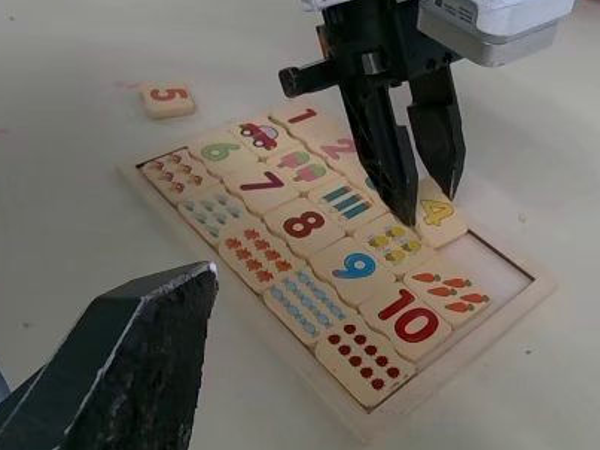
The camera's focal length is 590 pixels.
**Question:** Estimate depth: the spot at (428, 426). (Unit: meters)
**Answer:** 0.219 m

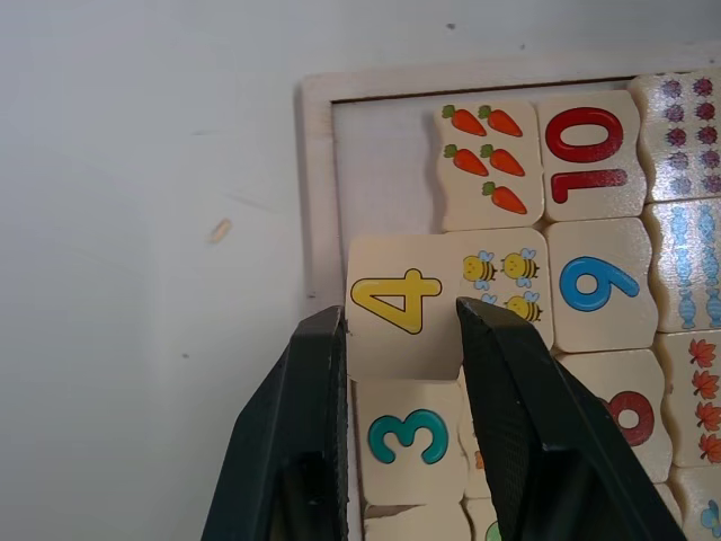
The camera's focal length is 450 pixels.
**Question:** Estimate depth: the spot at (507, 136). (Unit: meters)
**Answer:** 0.123 m

